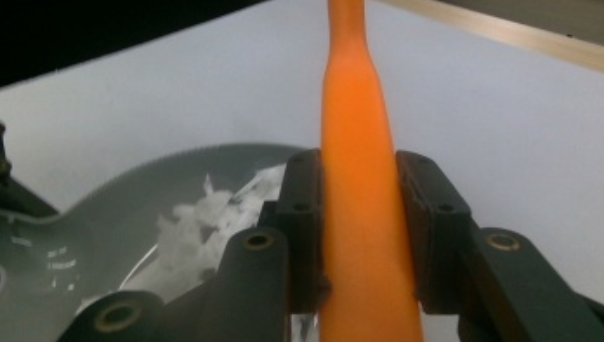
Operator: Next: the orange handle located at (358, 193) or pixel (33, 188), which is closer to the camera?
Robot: the orange handle located at (358, 193)
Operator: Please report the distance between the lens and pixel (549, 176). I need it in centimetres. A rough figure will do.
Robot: 22 centimetres
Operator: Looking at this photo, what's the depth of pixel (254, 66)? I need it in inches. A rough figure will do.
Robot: 14 inches
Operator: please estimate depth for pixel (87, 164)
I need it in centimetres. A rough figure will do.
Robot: 27 centimetres
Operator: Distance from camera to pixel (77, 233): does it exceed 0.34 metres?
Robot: no
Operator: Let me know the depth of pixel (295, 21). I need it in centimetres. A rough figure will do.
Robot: 42 centimetres
